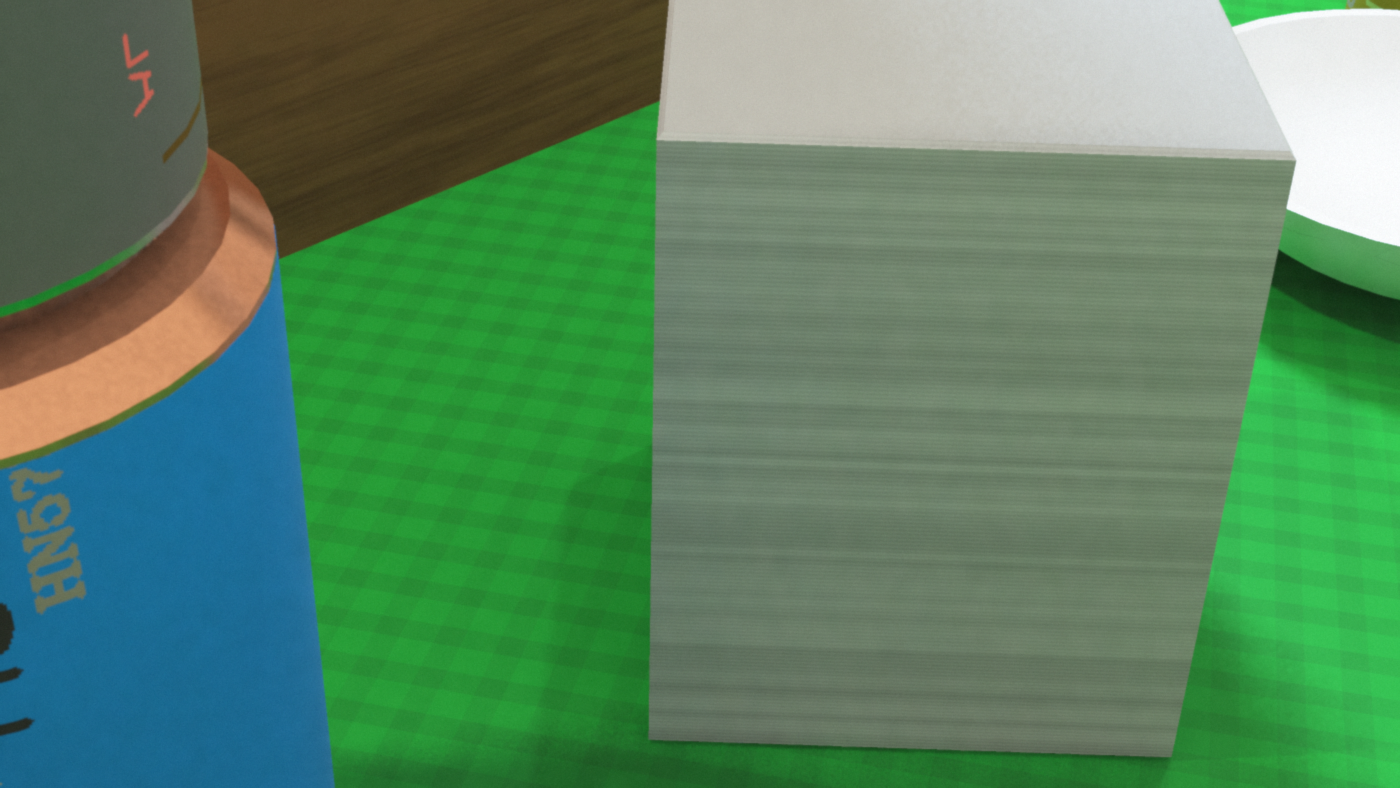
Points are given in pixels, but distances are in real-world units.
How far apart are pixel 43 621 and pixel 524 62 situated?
273mm

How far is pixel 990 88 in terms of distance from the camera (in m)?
0.25

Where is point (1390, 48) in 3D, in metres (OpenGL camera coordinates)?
(0.156, 0.078, -0.456)

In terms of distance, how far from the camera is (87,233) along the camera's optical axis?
0.571 feet

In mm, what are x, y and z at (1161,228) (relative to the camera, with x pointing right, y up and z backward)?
(56, 20, -244)

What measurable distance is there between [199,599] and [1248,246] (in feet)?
0.43

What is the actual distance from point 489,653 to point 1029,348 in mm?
102

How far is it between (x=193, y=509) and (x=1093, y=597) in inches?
5.36

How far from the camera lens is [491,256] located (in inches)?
16.11

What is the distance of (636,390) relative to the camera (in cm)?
37.0

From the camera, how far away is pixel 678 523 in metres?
0.27

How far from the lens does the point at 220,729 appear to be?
0.20 metres

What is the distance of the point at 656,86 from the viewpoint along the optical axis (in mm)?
469

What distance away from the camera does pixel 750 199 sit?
0.24 m

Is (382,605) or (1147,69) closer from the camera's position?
(1147,69)

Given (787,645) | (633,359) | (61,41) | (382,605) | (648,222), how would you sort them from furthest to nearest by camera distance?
(648,222), (633,359), (382,605), (787,645), (61,41)

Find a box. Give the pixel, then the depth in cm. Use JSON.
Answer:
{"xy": [949, 365], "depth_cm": 25.5}

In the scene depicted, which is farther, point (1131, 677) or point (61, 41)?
point (1131, 677)
